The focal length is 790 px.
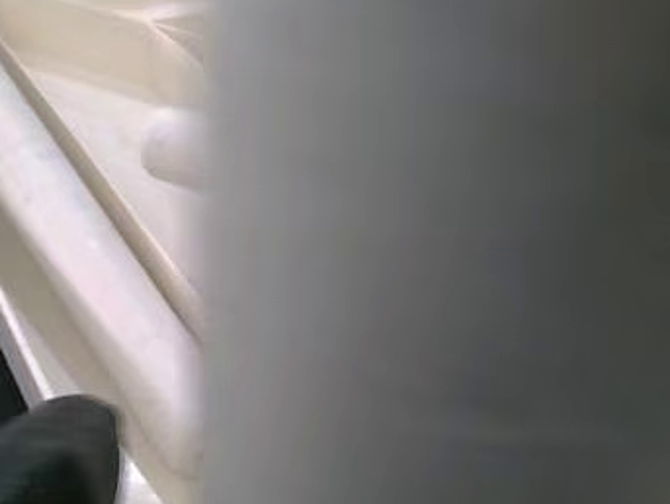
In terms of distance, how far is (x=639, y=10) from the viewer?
4.6 centimetres

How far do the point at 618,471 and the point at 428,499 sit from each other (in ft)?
0.037

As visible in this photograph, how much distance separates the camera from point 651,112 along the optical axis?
1.85 inches

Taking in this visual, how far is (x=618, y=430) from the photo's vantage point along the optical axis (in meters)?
0.048

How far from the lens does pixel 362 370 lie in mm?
51

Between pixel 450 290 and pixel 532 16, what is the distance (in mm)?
16

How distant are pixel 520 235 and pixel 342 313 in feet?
0.041

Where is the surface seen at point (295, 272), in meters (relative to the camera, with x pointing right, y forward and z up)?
(-0.003, 0.056, -0.001)

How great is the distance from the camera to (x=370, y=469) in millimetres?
51

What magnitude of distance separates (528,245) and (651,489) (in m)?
0.017

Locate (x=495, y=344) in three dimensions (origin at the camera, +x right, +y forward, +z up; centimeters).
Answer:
(0.9, 4.8, -0.6)

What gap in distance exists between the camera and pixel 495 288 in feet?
0.158

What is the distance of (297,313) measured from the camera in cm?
5.5

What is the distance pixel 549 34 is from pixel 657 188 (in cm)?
1.1

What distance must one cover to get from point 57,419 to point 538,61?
60 mm

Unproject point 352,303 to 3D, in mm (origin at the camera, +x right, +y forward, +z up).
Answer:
(1, 52, -3)

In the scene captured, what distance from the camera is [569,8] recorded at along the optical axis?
47mm

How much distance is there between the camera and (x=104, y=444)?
0.263 ft
